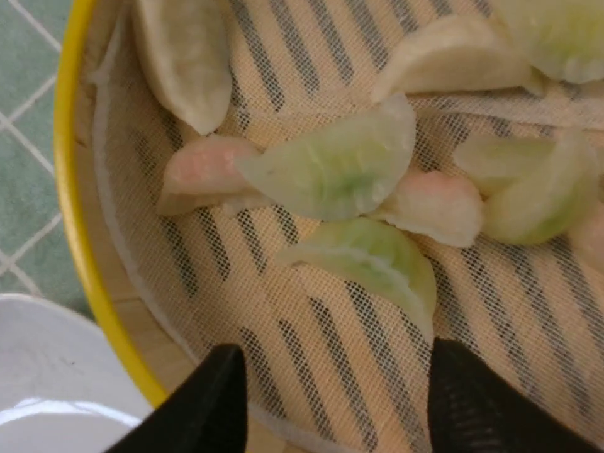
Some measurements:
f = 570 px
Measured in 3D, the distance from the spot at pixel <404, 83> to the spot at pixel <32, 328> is 165 mm.
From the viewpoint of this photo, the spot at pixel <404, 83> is 191 mm away.
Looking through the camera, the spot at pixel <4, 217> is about 246 mm away.
